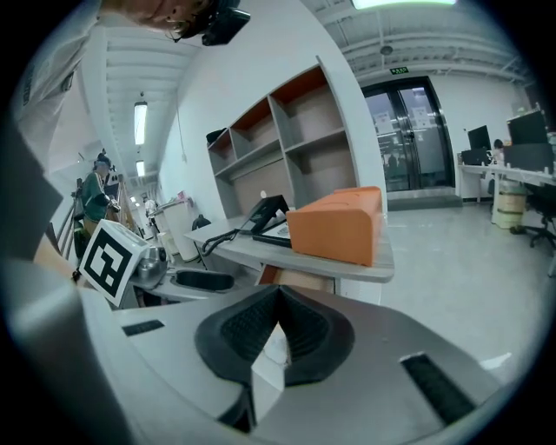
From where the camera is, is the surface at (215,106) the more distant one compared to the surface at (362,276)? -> Yes.
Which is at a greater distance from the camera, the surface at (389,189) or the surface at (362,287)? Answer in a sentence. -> Between the surface at (389,189) and the surface at (362,287), the greater distance from the camera belongs to the surface at (389,189).
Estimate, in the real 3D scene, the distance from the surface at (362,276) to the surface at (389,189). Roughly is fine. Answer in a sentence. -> A string stretched from the surface at (362,276) to the surface at (389,189) would measure 316 centimeters.
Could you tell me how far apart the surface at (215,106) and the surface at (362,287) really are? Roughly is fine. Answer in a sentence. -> A string stretched from the surface at (215,106) to the surface at (362,287) would measure 163 centimeters.
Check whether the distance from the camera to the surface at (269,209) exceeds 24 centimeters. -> Yes.
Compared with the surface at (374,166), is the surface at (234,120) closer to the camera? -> No.
